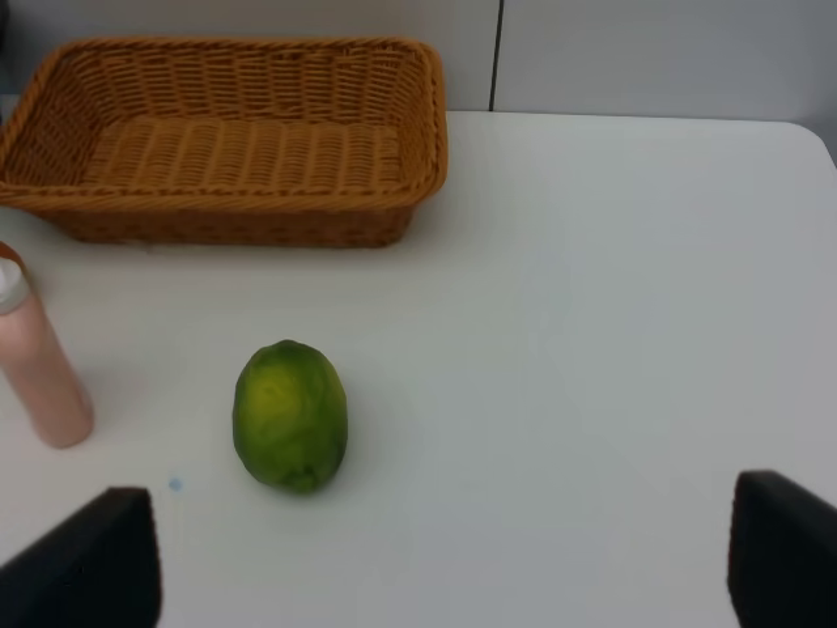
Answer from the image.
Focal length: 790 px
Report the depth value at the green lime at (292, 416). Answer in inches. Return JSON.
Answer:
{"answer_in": 15.1}
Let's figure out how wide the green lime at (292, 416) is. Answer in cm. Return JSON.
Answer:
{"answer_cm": 5.7}
